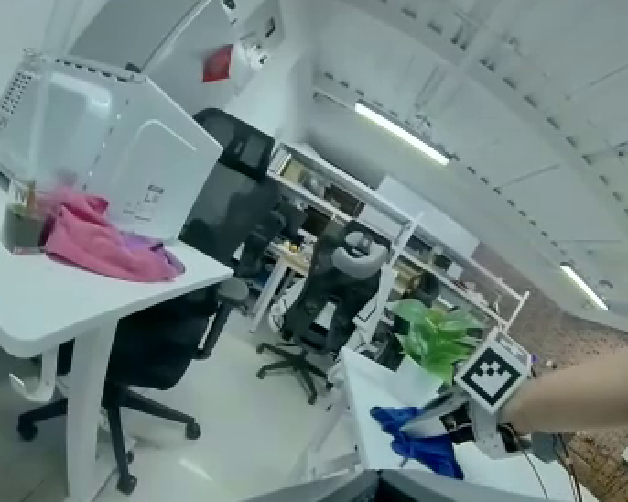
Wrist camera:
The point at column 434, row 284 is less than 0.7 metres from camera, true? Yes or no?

No.

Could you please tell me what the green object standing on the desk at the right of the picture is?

It is a leafy green potted plant.

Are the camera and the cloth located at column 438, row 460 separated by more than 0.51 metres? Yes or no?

No.

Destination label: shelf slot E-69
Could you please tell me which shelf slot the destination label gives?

The destination label gives shelf slot E-69.

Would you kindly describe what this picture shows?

The picture shows a tilted view of an office with white desks, black swivel chairs, shelves, a plant, a pink cloth on one desk, and a person's arm with a marker-bearing gripper device by a blue cloth on another.

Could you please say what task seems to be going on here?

Handling a cloth with a gripper

